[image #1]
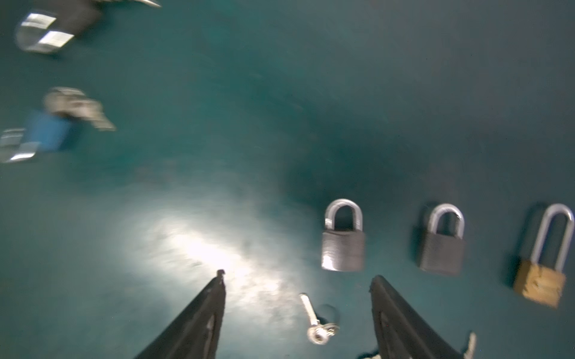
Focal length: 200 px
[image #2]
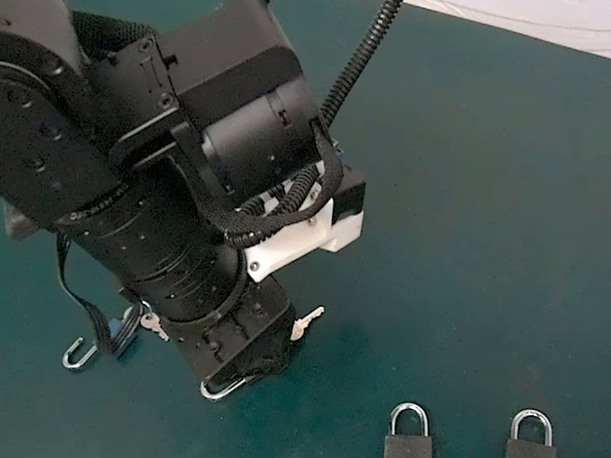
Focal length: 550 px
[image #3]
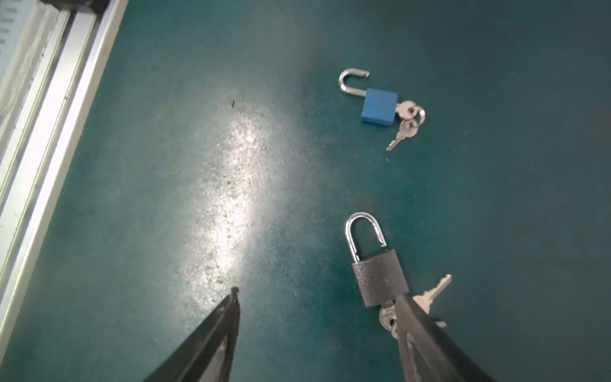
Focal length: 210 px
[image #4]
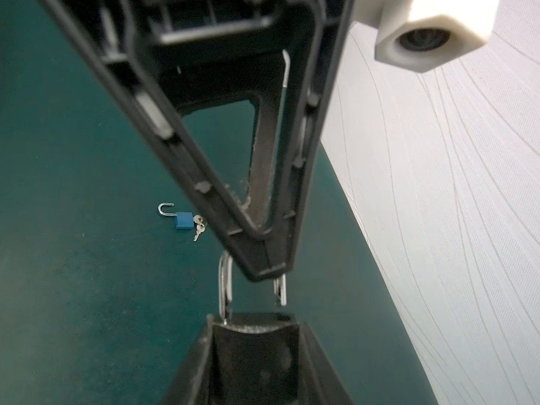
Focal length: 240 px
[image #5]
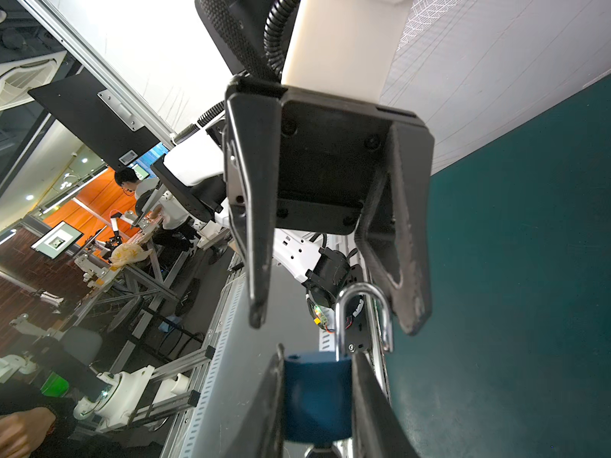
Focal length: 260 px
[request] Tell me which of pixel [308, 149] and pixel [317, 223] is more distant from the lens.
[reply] pixel [317, 223]
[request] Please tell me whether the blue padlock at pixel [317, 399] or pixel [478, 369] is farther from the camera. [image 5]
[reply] pixel [478, 369]
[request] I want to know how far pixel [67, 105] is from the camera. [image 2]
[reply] ~20 cm
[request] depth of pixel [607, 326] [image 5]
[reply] ~29 cm
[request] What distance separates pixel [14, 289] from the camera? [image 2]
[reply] ~49 cm
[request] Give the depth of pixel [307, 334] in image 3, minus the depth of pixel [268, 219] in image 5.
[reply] 6 cm
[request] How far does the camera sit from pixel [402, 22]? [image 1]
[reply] ~16 cm
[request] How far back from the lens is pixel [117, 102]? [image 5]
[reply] ~74 cm
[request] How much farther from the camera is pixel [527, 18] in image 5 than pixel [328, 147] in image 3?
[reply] 31 cm
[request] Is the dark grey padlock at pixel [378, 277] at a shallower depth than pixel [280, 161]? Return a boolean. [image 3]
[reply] true
